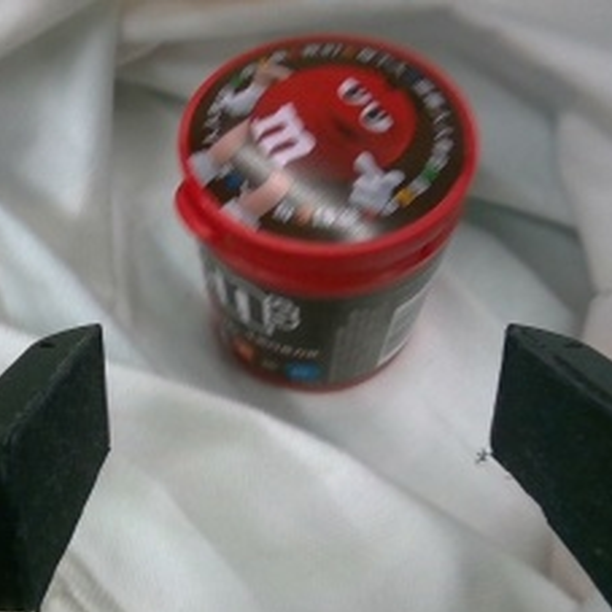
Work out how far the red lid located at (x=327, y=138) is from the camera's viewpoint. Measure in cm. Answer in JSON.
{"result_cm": 12.0}
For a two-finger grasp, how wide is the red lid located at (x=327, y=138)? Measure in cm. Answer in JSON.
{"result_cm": 6.0}
